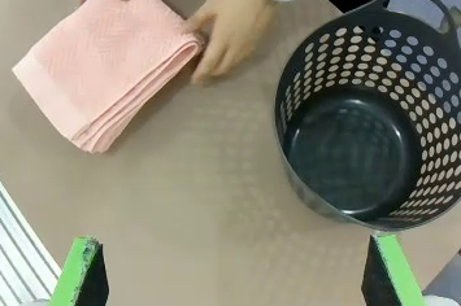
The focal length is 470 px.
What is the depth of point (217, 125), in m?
0.695
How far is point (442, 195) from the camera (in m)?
0.509
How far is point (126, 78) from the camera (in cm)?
66.0
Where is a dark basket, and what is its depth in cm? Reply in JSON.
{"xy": [379, 116], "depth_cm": 67.5}
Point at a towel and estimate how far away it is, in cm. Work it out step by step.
Pixel: (103, 61)
Edges: (50, 119), (160, 1)
Size in pixels = sqrt((160 - 50)^2 + (119 - 1)^2) = 161 px
Real size ≈ 24.1 cm
Distance = focal length * real size / size in pixels = 470 * 24.1 / 161 = 70.4 cm
